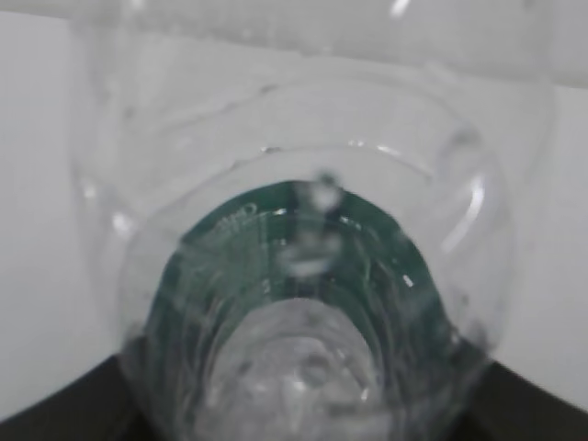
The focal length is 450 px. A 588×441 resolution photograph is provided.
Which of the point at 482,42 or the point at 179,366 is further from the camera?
the point at 482,42

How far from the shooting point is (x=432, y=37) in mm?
356

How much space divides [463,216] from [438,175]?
3.5 cm

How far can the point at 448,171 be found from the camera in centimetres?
26.3

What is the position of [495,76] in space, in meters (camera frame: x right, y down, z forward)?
(0.159, -0.101, 0.362)

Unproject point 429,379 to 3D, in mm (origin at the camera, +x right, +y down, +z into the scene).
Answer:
(24, 32, 83)

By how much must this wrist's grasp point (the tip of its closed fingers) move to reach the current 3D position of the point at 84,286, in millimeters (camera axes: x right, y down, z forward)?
(-86, 9, 66)

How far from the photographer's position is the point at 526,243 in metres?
0.219

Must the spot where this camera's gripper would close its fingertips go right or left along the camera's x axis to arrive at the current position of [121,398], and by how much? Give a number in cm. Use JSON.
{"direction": "left", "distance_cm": 2.5}

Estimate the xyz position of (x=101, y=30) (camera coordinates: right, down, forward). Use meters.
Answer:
(-0.159, -0.141, 0.372)

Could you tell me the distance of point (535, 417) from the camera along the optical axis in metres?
0.063

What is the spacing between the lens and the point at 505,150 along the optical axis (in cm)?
28.1

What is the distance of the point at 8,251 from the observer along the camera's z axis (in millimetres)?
199

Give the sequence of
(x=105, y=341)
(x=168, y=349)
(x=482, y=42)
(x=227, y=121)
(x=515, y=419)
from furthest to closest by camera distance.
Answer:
(x=482, y=42)
(x=227, y=121)
(x=105, y=341)
(x=168, y=349)
(x=515, y=419)

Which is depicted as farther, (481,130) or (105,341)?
(481,130)

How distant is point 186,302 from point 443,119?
0.252 meters

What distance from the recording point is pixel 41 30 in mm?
369

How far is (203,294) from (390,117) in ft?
0.759

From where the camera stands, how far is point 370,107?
0.316 metres

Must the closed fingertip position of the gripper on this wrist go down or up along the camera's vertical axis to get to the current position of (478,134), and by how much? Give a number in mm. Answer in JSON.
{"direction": "up", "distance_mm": 70}

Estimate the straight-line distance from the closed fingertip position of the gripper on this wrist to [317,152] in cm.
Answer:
16.6

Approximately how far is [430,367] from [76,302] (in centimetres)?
15.0

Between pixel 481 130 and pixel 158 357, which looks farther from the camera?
pixel 481 130

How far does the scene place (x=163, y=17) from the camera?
0.390 m

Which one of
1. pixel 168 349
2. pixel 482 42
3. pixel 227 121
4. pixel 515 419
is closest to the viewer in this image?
pixel 515 419

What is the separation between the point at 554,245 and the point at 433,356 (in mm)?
168

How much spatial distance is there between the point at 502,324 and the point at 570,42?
10.46 inches
